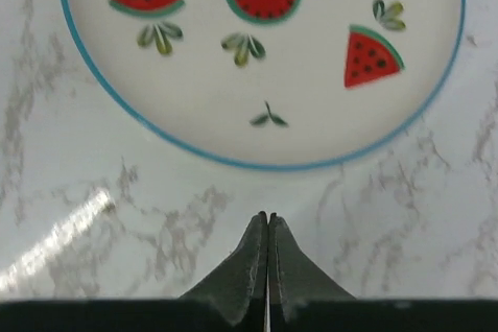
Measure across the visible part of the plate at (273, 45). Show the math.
Real size ≈ 19.1 cm
Edge pixels: (77, 44), (458, 44)
Apparent size = 458 - 77 = 381 px
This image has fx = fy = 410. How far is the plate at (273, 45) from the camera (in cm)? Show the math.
Depth = focal length · real size / apparent size = 410 · 19.1 / 381 = 20.6 cm
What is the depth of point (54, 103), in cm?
19.9
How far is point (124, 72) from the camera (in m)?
0.194
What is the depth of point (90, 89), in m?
0.202
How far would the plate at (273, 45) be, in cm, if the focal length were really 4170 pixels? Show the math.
Depth = focal length · real size / apparent size = 4170 · 19.1 / 381 = 209.0 cm
